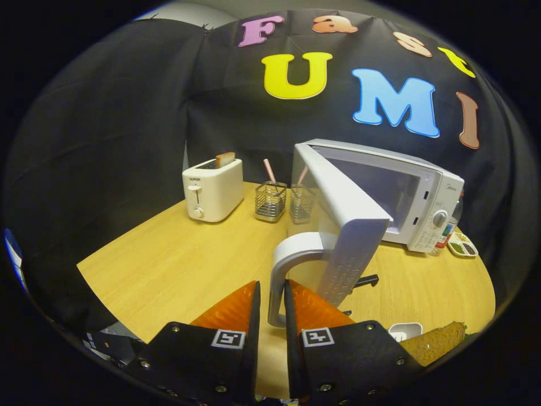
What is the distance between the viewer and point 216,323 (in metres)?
0.076

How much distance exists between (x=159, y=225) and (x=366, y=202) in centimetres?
55.2

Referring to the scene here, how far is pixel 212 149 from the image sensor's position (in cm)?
85.6

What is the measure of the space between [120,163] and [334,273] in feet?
2.848

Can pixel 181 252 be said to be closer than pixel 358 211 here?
No

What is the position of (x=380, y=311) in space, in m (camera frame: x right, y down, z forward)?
(0.189, 0.210, 0.219)

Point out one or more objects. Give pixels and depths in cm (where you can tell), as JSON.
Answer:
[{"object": "sandwich", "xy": [436, 340]}, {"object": "compartment tray", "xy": [462, 245]}, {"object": "door", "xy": [343, 225], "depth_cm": 9.0}, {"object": "small white dish", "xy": [406, 330]}, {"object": "microwave", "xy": [413, 192], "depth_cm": 32.7}, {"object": "white toaster", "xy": [212, 189], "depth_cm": 45.2}]

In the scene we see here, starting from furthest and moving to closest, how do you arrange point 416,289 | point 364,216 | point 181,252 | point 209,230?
point 209,230
point 181,252
point 416,289
point 364,216

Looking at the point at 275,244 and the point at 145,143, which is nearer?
the point at 275,244

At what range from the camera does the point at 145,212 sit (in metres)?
0.764

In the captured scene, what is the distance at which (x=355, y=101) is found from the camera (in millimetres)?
538

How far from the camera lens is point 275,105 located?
0.667 metres

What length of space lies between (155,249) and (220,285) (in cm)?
21.2

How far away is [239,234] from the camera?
454mm

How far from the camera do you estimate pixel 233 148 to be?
81.4cm

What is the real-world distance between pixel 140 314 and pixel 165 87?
0.997 metres

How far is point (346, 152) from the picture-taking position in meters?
0.337

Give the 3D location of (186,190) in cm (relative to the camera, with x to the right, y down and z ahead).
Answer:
(-22.3, -4.0, 45.3)
